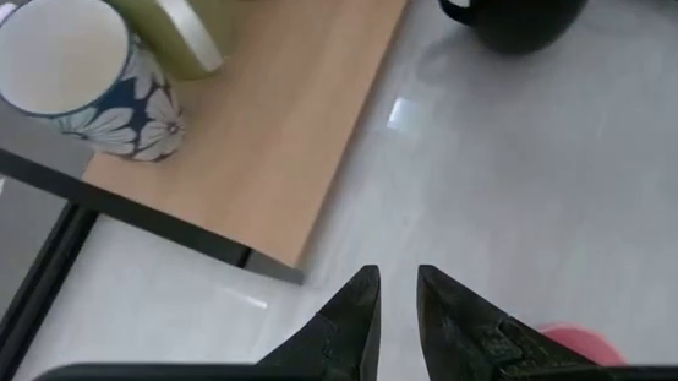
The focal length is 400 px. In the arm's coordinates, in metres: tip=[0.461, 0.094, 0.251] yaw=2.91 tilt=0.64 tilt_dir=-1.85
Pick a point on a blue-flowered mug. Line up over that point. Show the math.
Blue-flowered mug: pixel (74, 74)
Spot straight below the gripper: (368, 321)
Gap right in the picture ≈ -0.179 m
Gap up in the picture ≈ 0.135 m
Picture right, in the arm's axes = (cos(yaw), sin(yaw)) = (cos(2.91), sin(2.91)) = (-0.973, 0.230)
Picture up, in the arm's axes = (-sin(yaw), cos(yaw)) = (-0.230, -0.973)
Move = gap right × picture right + gap up × picture up = -0.179 × (-0.973, 0.230) + 0.135 × (-0.230, -0.973) = (0.143, -0.173) m
Target = tip + move = (0.461, 0.094) + (0.143, -0.173) = (0.604, -0.079) m
Distance to move = √(0.143² + (-0.173)²) = 0.224 m
Lined up already (within 0.02 m)? 0.224 ≥ 0.02, so no
